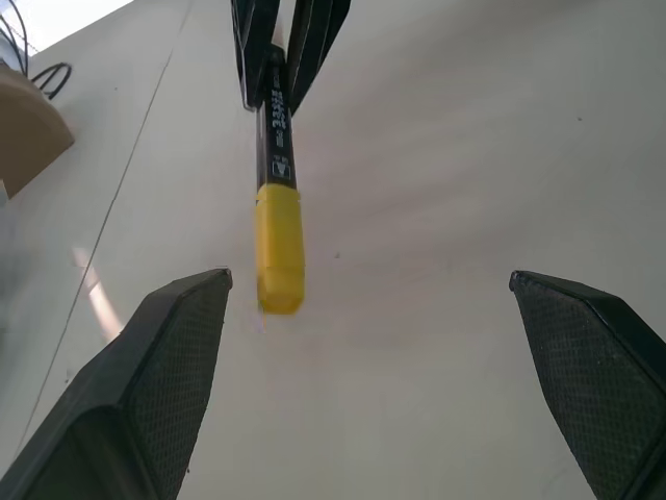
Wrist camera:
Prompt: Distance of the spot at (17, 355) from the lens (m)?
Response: Close to 0.297 m.

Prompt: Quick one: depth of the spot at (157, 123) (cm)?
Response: Roughly 40.4 cm from the viewpoint.

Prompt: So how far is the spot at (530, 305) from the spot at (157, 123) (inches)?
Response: Approximately 15.9 in.

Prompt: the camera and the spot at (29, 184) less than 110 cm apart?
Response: Yes

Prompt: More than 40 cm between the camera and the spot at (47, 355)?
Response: No

